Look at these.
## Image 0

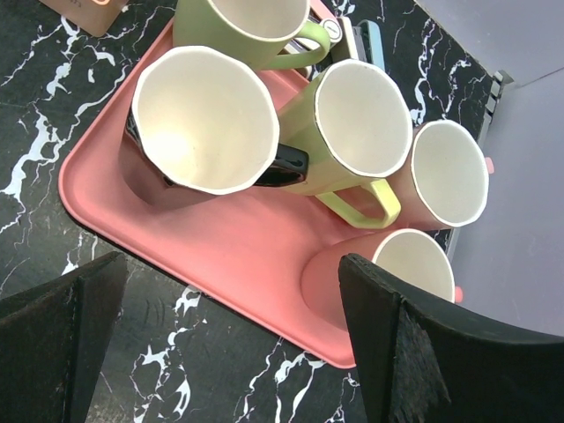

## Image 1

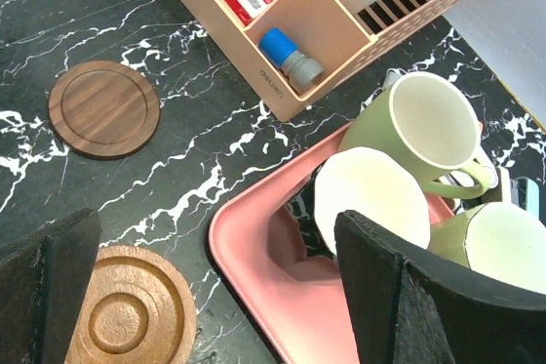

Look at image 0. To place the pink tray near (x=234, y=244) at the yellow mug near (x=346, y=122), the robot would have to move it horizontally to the right in the image.
